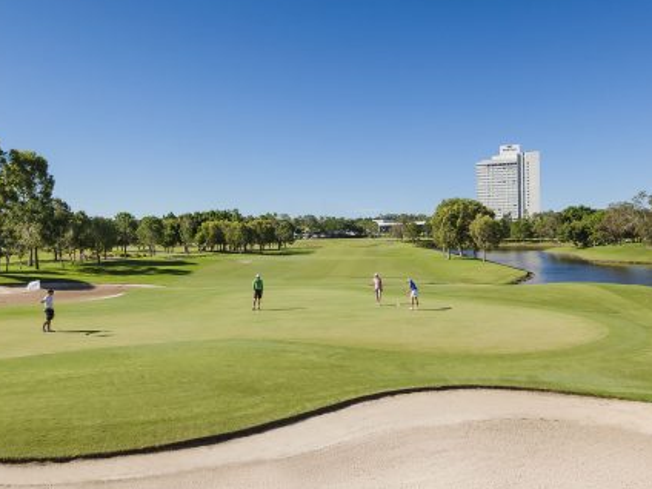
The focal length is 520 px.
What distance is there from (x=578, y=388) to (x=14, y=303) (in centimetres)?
4368

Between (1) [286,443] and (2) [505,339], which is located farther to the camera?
(2) [505,339]

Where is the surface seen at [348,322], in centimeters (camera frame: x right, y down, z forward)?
(107, 383, 2545)

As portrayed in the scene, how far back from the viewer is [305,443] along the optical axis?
11726 mm

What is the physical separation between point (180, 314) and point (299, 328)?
954 cm

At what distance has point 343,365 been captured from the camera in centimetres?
1707

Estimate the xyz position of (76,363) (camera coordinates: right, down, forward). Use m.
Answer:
(-8.26, 3.94, 16.83)

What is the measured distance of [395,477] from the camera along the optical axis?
1043 cm

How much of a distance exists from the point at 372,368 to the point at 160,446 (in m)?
7.73

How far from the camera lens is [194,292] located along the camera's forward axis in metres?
41.8

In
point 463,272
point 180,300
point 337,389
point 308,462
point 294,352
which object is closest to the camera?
point 308,462

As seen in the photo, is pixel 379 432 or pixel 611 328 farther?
pixel 611 328

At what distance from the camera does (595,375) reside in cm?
1689

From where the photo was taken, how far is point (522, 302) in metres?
34.8

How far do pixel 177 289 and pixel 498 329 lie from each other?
3149 cm

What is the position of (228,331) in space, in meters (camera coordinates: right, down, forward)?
(-4.51, 4.00, 23.60)

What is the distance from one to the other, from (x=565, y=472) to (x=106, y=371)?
12774mm

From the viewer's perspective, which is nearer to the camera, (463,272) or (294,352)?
(294,352)

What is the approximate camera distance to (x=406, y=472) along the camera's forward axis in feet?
34.7

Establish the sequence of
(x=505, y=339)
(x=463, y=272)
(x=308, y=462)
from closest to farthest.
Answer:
(x=308, y=462) < (x=505, y=339) < (x=463, y=272)

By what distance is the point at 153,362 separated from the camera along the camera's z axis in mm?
16850

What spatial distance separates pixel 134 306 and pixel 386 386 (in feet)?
80.1

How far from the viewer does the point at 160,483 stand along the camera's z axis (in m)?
9.96
